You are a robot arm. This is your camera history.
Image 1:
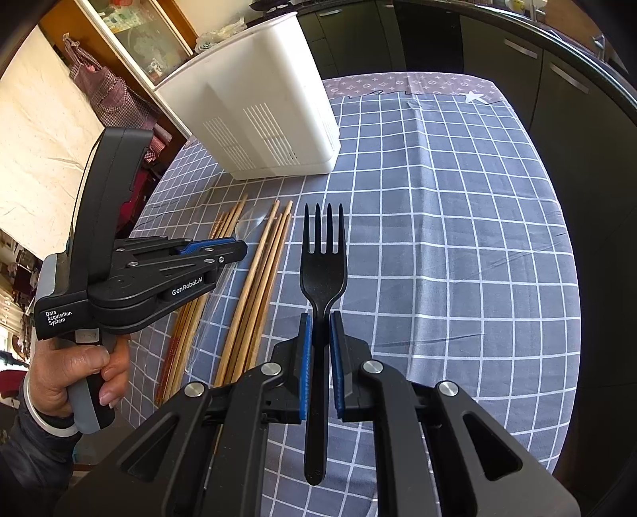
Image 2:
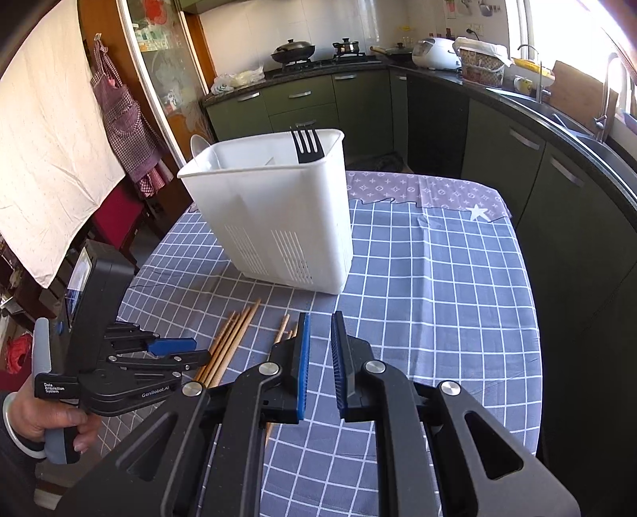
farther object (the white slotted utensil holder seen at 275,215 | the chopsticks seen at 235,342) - the chopsticks
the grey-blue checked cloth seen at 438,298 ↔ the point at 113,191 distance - 1459 millimetres
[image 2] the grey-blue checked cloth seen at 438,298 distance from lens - 236 millimetres
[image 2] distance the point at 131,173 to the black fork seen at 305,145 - 1262 millimetres
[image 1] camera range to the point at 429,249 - 170 millimetres
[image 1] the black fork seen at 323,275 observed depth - 133 millimetres
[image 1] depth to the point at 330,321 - 115 millimetres
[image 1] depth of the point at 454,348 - 137 millimetres
